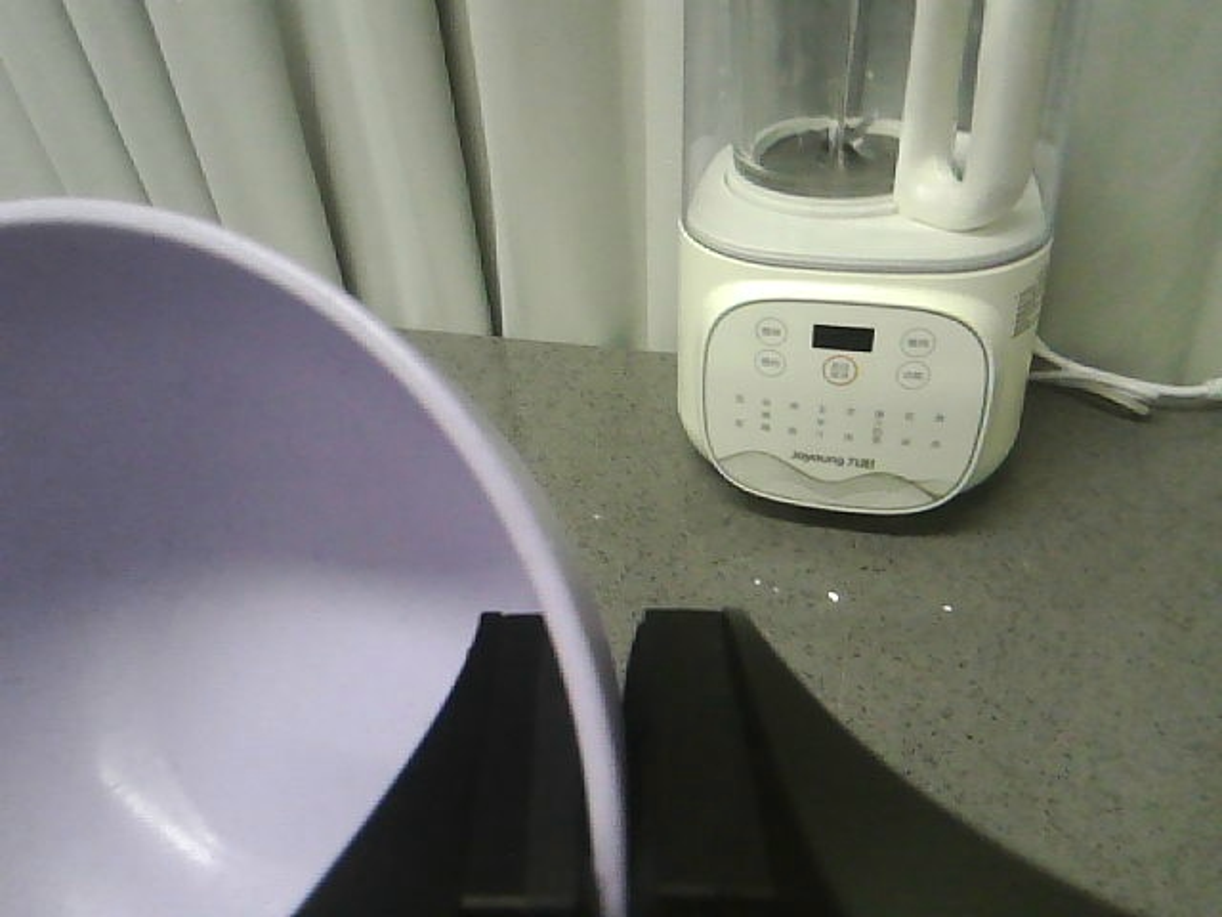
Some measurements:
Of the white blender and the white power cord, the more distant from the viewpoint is the white power cord.
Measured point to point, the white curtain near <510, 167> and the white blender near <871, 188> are 29 cm apart.
